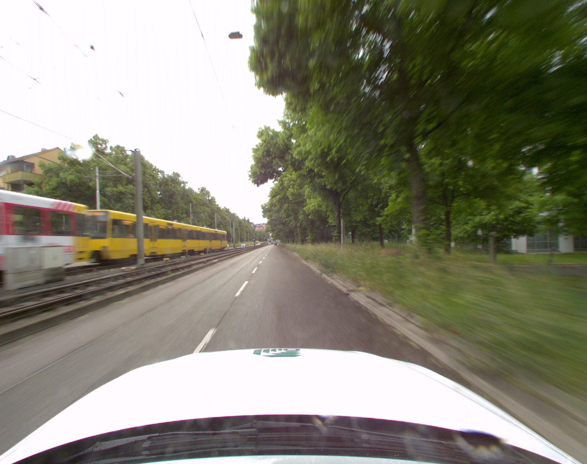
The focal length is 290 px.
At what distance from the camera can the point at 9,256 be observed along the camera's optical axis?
28.7 ft

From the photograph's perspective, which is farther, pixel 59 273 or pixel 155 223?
pixel 155 223

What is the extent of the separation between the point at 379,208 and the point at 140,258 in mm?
18702

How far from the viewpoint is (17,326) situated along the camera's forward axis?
440 cm

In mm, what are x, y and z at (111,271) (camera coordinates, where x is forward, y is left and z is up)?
(14393, 9566, -2043)

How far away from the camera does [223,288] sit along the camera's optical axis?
9.18 meters

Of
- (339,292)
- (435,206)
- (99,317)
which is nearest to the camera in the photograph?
(99,317)

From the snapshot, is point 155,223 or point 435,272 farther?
point 155,223

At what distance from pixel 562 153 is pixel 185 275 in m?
14.9

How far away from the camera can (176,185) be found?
61.7 metres

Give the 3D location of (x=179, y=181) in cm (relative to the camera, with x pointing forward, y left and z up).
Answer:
(6167, 2519, 1087)

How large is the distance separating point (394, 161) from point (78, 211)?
15.0 metres

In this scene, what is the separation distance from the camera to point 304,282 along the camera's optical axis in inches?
420

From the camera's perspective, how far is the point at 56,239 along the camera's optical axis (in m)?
12.4

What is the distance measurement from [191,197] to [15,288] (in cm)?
6206

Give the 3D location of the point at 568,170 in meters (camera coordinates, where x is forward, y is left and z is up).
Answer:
(10.80, -9.46, 2.08)

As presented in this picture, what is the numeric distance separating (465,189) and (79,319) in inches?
763

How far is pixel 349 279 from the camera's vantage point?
9.60 m

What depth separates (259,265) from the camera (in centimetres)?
1777

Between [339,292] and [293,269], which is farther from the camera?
[293,269]

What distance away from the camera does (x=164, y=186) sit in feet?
194

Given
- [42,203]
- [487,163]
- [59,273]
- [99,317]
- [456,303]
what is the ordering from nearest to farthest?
[456,303], [99,317], [59,273], [42,203], [487,163]

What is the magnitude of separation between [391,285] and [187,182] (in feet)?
225
